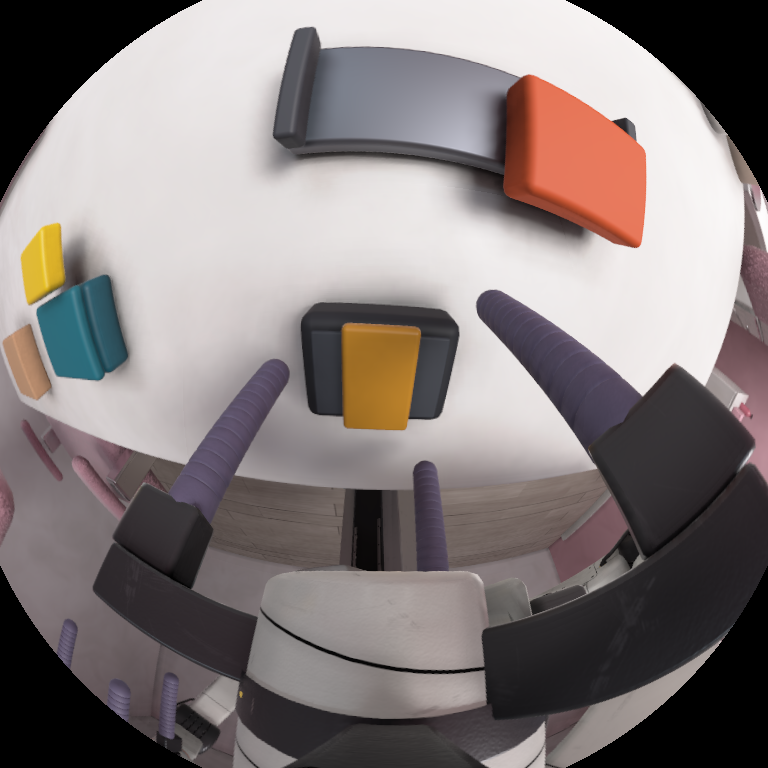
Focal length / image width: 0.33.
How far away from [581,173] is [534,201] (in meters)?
0.034

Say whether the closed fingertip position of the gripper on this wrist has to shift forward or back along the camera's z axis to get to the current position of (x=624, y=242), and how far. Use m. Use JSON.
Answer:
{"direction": "back", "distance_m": 0.051}

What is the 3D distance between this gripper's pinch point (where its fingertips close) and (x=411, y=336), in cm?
3.1

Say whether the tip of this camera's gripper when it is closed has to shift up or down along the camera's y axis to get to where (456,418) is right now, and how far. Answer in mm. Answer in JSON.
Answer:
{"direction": "down", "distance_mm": 27}

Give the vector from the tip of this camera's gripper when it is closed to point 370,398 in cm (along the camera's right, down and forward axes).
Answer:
(-1.4, 0.6, 0.3)

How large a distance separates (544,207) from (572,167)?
1.21 inches

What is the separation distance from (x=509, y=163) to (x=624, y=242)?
8.7 centimetres

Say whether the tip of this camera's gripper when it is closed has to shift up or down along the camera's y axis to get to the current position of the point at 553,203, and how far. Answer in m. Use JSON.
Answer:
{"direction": "up", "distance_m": 0.092}

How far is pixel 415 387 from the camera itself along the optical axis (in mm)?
146

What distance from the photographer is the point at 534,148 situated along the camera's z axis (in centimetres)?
6.7

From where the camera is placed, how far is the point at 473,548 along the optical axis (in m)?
2.209

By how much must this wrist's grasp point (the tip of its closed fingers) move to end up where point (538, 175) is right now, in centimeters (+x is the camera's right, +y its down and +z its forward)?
(6.4, -9.8, -6.6)

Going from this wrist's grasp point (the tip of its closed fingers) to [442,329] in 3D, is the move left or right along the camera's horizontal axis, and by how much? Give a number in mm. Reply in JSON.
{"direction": "right", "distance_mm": 24}

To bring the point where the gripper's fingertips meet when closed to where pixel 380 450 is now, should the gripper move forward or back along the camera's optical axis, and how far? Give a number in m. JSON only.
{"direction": "forward", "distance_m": 0.087}

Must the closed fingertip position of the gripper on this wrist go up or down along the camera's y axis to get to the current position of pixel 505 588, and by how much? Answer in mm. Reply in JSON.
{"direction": "down", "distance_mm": 45}

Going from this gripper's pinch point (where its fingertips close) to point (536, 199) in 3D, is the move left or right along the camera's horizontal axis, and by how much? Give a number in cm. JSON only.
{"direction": "right", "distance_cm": 6.9}

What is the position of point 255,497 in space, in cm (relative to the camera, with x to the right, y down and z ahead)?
(-93.6, 82.7, 157.9)

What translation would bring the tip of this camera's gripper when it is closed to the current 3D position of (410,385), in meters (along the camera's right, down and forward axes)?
(0.008, -0.001, -0.001)

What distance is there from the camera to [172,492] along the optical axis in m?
0.053

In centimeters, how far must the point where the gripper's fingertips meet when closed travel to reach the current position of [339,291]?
7.1
